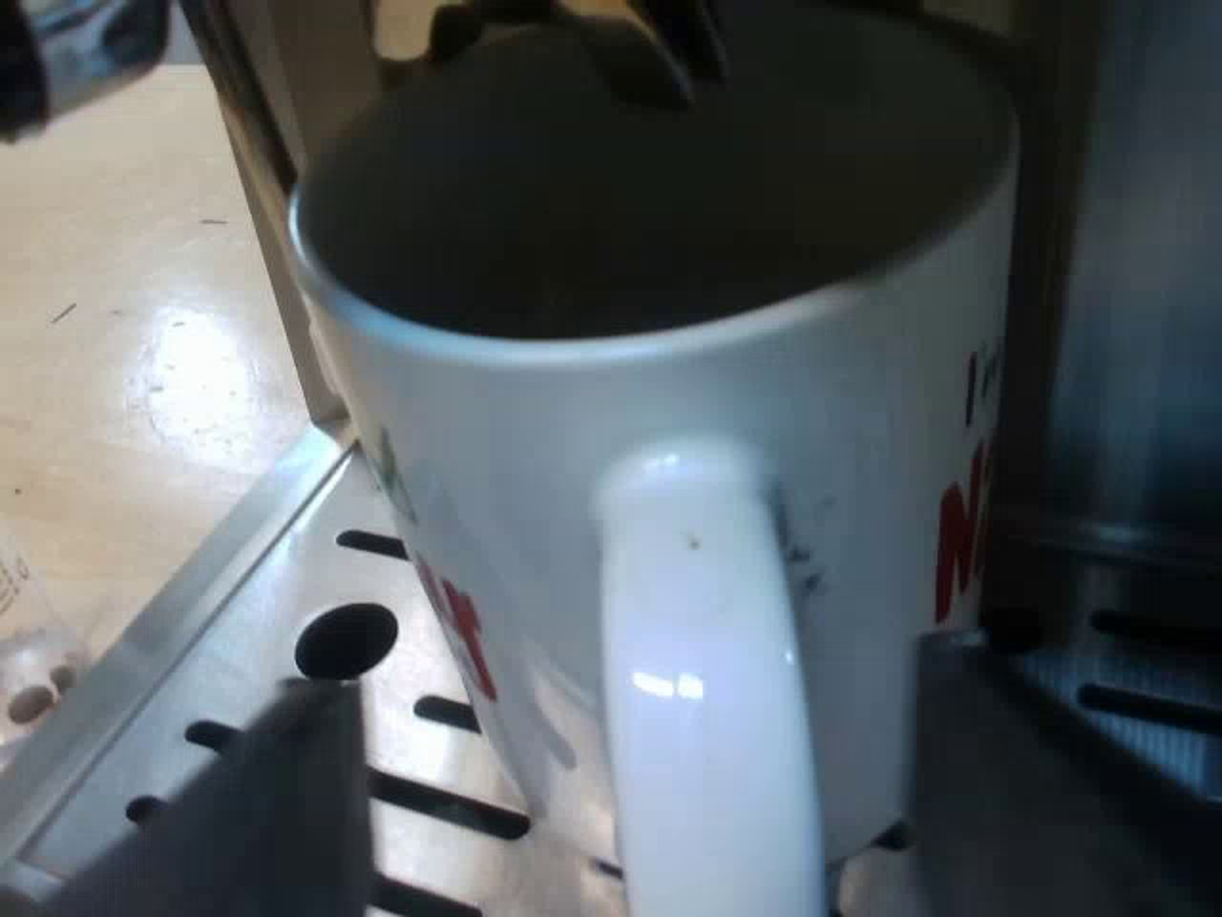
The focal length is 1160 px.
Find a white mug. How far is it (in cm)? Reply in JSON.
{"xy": [663, 362], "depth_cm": 10.6}
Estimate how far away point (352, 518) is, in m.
0.237
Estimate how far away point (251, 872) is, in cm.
8.5
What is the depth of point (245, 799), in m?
0.087
